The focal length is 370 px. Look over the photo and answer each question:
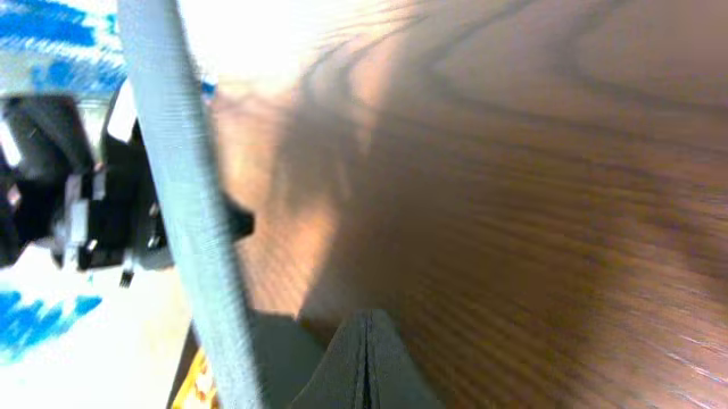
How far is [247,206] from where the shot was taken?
452 millimetres

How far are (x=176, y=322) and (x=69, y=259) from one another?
1.364 ft

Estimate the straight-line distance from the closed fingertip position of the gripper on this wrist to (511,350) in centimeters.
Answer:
8.8

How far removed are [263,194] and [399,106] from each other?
22.3 cm

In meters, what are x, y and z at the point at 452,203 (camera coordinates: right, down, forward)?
(0.048, 0.001, 0.194)

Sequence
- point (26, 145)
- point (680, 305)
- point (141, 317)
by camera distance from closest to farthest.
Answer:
point (680, 305) < point (26, 145) < point (141, 317)

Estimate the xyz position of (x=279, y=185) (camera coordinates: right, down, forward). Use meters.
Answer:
(-0.085, -0.018, 0.387)

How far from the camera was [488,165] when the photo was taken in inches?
7.14

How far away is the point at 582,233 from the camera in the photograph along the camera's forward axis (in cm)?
13.9

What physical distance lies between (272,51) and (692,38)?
0.495 metres

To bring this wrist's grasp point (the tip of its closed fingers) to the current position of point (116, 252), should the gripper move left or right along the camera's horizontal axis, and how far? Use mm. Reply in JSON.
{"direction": "left", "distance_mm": 161}

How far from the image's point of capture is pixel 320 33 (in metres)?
0.399

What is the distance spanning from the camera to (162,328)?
0.669 meters

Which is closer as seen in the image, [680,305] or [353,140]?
[680,305]

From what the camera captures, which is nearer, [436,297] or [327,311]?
[436,297]

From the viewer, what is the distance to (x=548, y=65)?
0.551ft

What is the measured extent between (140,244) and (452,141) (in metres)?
0.207

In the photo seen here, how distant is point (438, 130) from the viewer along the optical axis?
216mm

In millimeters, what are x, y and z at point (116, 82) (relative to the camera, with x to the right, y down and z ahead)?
(-509, -252, 763)

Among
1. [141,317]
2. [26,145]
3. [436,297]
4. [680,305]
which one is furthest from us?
[141,317]

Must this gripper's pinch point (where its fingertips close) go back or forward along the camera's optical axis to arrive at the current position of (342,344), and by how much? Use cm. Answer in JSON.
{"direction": "back", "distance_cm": 2.0}

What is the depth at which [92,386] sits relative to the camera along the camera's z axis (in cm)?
83.6

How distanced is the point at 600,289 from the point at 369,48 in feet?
0.818

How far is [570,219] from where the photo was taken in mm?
144

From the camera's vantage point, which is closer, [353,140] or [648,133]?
[648,133]

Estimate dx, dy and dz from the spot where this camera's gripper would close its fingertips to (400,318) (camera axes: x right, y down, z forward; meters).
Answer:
(0.023, 0.029, 0.109)

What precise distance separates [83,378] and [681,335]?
1.078 meters
